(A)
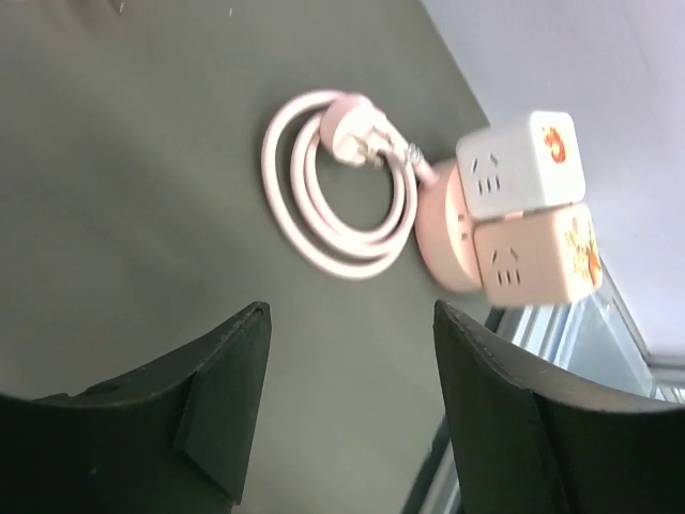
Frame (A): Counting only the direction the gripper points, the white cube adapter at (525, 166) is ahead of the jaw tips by 12.0 centimeters.
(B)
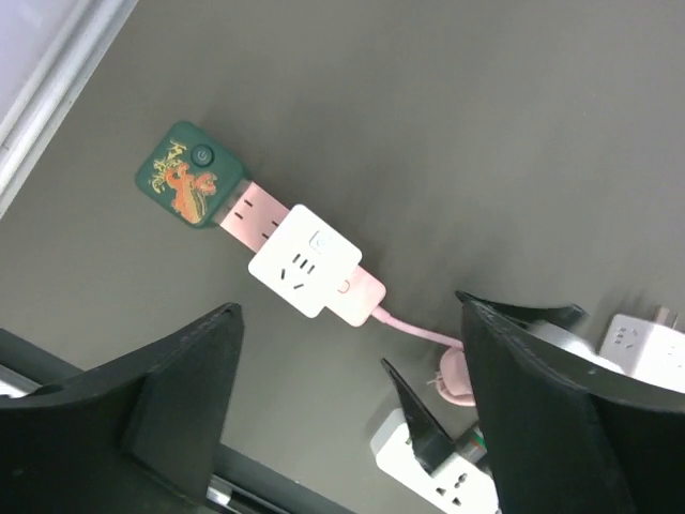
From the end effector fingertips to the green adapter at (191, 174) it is 18.1 centimeters.
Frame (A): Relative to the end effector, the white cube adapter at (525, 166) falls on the right.
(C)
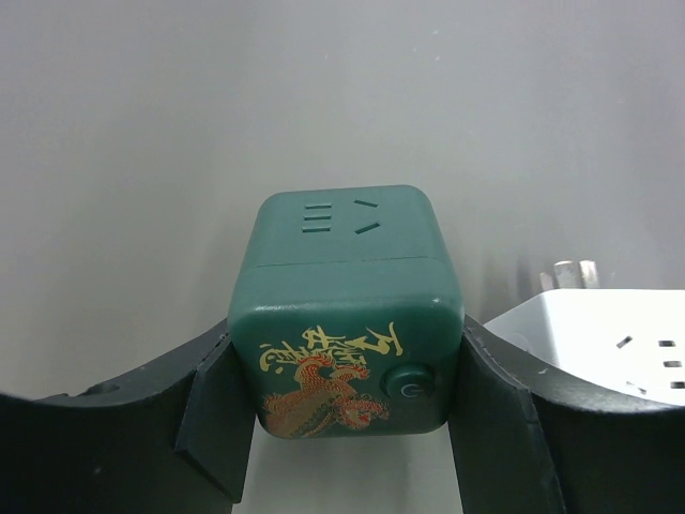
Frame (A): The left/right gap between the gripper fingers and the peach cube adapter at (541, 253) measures 11.4 centimeters right.
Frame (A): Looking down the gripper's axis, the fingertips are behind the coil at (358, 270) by 7.4 centimeters.
